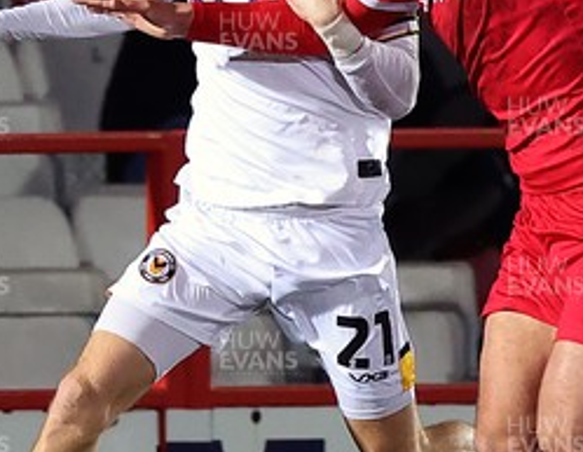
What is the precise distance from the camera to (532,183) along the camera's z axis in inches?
249

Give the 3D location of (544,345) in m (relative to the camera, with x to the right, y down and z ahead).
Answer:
(0.50, 0.23, 6.31)

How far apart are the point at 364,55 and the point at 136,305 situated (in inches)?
28.4

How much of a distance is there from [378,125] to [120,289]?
2.26ft

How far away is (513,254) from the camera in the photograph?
640 centimetres

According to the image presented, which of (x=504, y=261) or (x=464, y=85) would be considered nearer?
(x=504, y=261)

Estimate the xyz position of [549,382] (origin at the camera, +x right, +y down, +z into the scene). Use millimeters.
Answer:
(496, 302, 6195)

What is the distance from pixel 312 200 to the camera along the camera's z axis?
22.5ft

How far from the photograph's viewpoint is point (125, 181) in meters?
10.3

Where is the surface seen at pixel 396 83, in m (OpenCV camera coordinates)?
(0.22, -0.29, 6.63)

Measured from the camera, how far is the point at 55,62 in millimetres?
10495

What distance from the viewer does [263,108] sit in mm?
6862

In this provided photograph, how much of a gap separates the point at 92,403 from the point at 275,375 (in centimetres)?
182

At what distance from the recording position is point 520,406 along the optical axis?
627cm

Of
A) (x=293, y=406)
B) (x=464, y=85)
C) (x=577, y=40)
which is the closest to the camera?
(x=577, y=40)

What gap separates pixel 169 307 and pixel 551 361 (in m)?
0.90

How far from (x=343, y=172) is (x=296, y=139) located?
0.41 ft

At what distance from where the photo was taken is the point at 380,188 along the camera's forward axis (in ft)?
23.0

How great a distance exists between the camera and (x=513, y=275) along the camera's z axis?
20.9 ft

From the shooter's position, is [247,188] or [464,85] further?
[464,85]

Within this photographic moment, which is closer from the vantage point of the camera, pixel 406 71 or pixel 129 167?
pixel 406 71

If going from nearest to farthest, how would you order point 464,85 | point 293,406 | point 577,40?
point 577,40
point 293,406
point 464,85

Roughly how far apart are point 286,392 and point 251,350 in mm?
886
